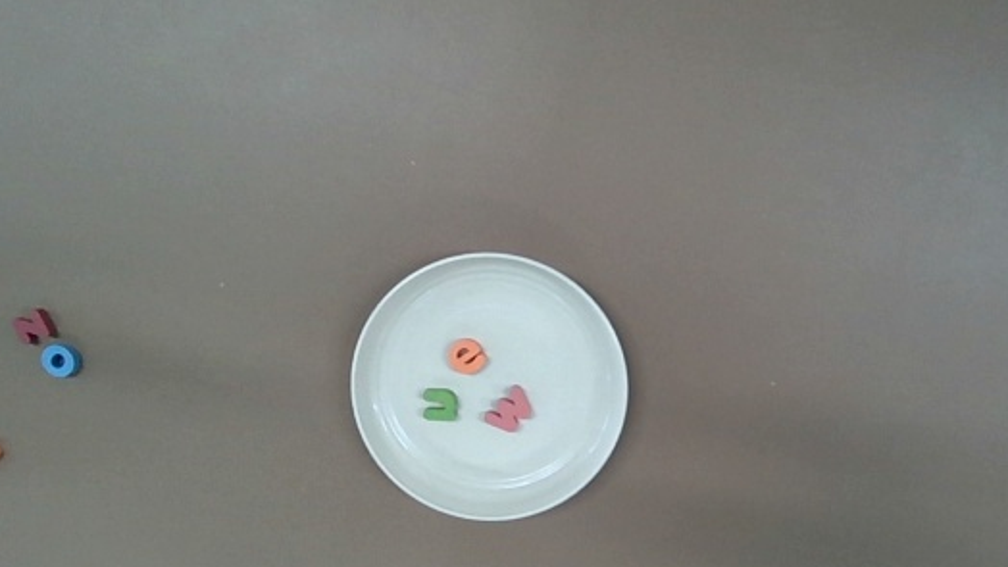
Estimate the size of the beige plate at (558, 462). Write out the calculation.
True span ≈ 20.0 cm
Opposite edges: (351, 387), (628, 387)
Span in pixels = 628 - 351 = 277 px
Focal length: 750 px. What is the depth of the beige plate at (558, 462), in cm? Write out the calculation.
Depth = focal length * true span / span in pixels = 750 * 20.0 / 277 = 54.2 cm
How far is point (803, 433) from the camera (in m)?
0.56
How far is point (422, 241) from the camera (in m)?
0.54
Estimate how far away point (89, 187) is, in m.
0.54
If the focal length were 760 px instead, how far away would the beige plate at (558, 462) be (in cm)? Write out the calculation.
Depth = focal length * true span / span in pixels = 760 * 20.0 / 277 = 54.9 cm
